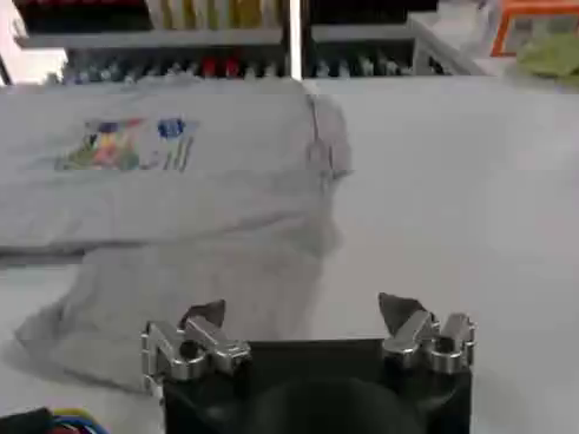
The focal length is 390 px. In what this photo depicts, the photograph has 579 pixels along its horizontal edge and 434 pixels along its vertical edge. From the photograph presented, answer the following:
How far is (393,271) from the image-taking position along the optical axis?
0.288 metres

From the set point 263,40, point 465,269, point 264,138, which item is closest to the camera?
point 465,269

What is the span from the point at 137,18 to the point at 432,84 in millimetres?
1102

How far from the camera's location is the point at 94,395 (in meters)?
0.227

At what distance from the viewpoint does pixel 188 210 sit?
36.5 centimetres

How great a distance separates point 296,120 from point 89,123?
0.286m

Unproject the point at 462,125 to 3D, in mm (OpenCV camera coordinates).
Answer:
(214, -113, 480)

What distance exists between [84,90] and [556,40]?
0.775 metres

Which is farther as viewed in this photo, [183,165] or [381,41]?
[381,41]

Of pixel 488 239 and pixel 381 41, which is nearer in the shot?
pixel 488 239

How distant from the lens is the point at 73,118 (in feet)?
1.832

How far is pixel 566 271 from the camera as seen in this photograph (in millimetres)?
283

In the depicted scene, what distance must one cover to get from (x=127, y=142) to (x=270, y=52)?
1012mm

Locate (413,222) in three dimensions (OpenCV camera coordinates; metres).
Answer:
(0.106, 0.005, 0.333)

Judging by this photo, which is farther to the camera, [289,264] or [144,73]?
[144,73]

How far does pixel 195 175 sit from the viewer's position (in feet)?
1.355

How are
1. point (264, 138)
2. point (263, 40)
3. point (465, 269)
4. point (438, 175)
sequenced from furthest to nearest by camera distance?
point (263, 40), point (264, 138), point (438, 175), point (465, 269)

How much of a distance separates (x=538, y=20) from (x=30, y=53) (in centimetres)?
206.8

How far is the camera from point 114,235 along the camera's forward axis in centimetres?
34.0

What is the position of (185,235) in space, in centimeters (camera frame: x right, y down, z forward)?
(-8.9, 1.6, 33.8)

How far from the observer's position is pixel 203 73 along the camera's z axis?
4.477 feet

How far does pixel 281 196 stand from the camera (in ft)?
1.228

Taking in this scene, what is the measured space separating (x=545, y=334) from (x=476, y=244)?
0.084 m
